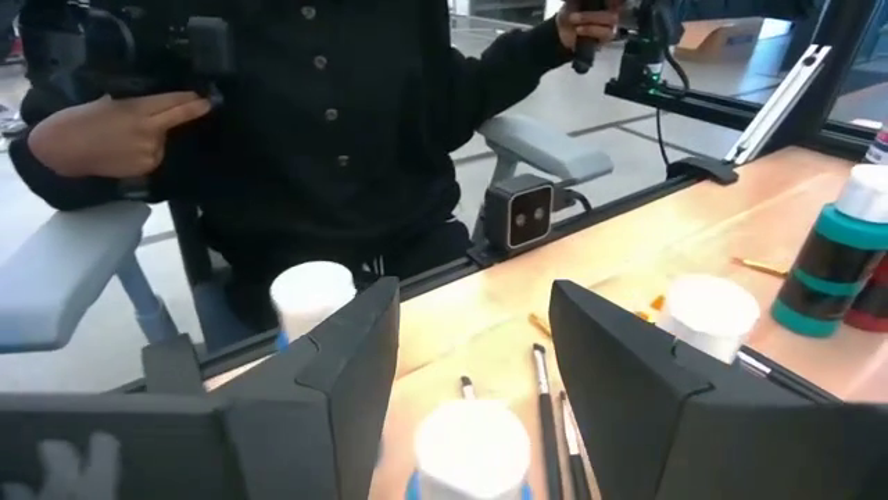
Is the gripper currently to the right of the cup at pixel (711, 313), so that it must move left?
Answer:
nope
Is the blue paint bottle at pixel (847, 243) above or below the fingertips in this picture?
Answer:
In the picture, the blue paint bottle at pixel (847, 243) is above the fingertips.
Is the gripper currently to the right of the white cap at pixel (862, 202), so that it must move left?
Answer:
nope
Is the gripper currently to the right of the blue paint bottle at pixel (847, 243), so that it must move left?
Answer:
nope
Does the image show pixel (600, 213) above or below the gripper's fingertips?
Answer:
In the image, pixel (600, 213) is above the gripper's fingertips.
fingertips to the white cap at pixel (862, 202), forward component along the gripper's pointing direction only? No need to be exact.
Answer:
Moving straight along its axis, the tool tip reaches the level of the white cap at pixel (862, 202) after 13 centimeters.
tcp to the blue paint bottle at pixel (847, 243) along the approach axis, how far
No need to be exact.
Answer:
Measured along the approach axis, the fingertips are short of the blue paint bottle at pixel (847, 243) by 13 centimeters.
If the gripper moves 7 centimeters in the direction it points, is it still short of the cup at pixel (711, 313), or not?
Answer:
nope
